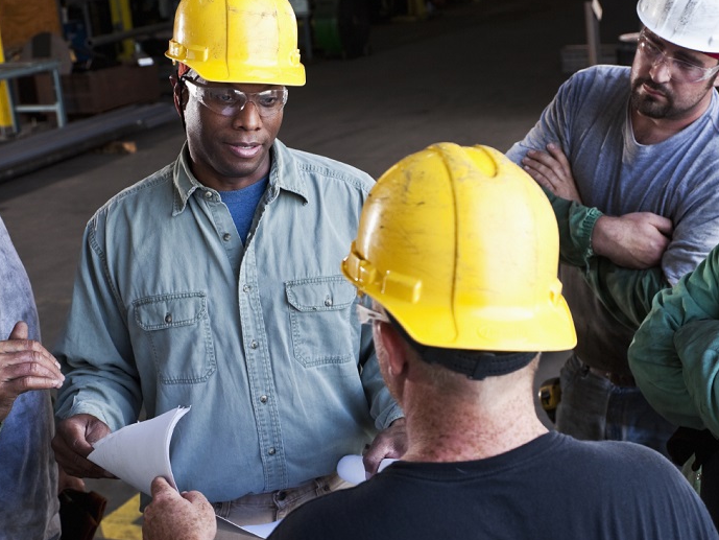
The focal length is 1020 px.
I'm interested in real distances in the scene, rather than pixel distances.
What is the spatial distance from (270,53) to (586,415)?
4.87 feet

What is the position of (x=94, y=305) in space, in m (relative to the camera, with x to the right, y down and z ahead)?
(-0.62, 0.08, 2.42)

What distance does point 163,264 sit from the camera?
2346 mm

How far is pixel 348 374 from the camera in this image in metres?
2.39

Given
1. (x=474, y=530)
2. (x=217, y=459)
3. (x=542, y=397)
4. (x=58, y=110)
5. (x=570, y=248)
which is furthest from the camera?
(x=58, y=110)

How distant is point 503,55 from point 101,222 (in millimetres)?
13244

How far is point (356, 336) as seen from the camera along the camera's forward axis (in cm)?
243

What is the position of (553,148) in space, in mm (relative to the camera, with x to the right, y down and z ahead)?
(560, -349, 2936)

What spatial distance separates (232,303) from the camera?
7.67 feet

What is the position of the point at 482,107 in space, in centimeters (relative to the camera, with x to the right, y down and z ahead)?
(141, -186, 1163)

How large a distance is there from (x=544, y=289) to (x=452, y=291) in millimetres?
160

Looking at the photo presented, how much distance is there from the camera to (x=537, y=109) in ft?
36.7

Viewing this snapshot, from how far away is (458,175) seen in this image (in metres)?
1.50

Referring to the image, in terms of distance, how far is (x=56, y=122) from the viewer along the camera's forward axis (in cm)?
1179

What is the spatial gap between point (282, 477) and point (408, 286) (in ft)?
3.17

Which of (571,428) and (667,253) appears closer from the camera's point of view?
(667,253)

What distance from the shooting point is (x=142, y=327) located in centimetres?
236

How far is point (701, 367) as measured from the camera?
205cm

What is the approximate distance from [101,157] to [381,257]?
32.1 ft

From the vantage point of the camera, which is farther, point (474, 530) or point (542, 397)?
point (542, 397)

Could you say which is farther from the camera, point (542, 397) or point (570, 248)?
point (542, 397)

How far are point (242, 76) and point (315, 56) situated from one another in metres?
14.4

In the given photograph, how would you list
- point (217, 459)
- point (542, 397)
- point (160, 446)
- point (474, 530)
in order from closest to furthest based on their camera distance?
point (474, 530), point (160, 446), point (217, 459), point (542, 397)
